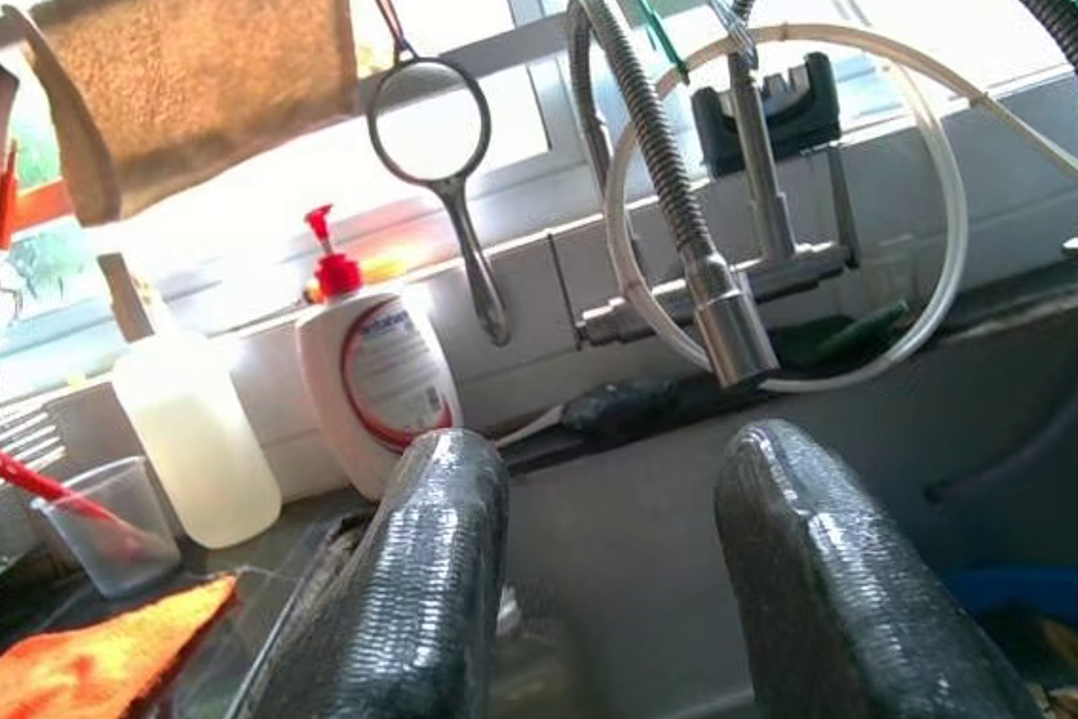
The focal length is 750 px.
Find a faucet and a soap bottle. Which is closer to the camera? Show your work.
Faucet: at (727, 310), depth ≈ 27.2 cm
Soap bottle: at (375, 369), depth ≈ 46.7 cm
Depths: 27.2 < 46.7
Closer to the camera: faucet
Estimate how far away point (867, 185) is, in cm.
47.6
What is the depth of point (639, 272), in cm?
45.7
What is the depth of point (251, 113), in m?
0.482
